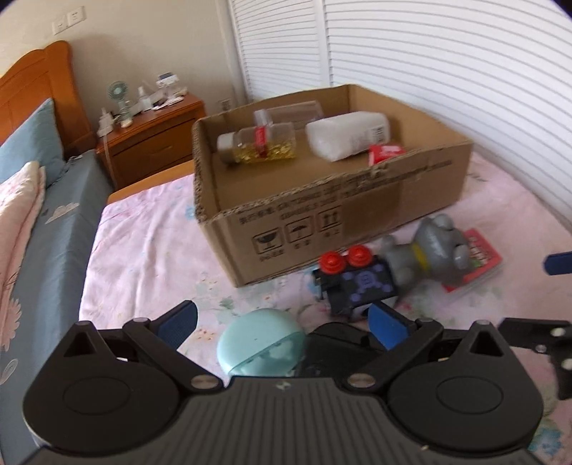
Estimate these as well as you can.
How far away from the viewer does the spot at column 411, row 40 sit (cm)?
39 cm
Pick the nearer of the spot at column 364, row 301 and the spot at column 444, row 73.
the spot at column 364, row 301
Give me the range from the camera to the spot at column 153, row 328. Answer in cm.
9 cm
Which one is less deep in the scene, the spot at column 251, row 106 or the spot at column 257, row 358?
the spot at column 257, row 358
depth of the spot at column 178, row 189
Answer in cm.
34 cm
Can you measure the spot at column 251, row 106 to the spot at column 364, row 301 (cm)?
30 cm
